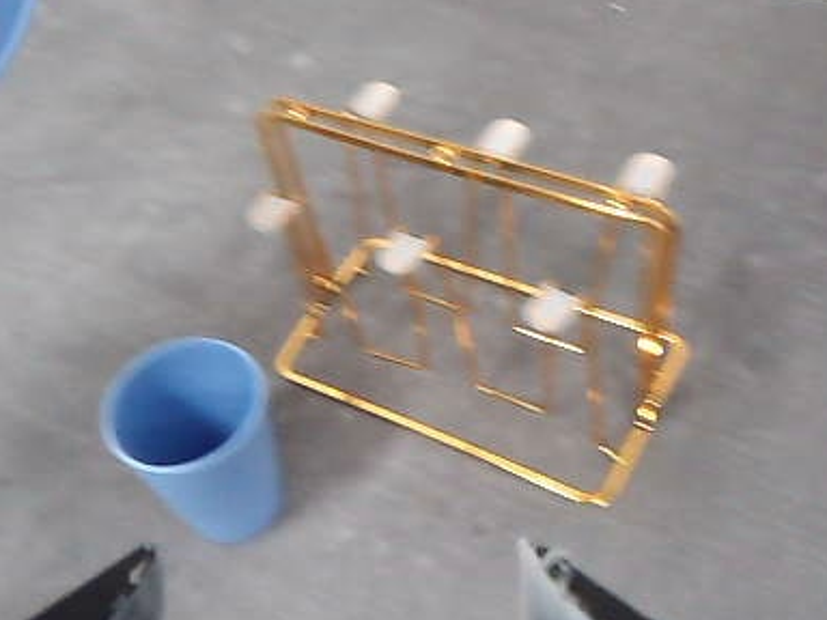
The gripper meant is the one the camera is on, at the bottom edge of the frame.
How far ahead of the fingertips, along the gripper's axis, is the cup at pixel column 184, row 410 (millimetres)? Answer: 400 millimetres
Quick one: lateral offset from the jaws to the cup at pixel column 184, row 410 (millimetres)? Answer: Left by 98 millimetres
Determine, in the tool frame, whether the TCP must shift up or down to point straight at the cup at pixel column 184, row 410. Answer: Down
